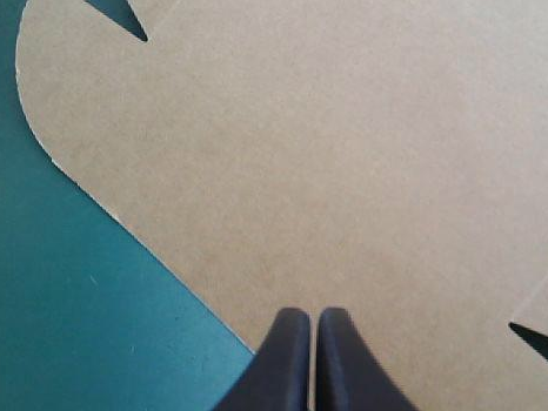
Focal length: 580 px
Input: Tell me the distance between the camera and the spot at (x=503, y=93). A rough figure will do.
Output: 294 millimeters
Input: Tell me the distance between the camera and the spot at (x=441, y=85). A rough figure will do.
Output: 306 millimeters
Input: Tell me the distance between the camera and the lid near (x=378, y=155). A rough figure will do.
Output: 310 millimeters
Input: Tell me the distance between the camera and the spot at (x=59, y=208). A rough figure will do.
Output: 367 millimeters
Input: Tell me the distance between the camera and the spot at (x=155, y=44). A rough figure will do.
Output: 377 millimeters
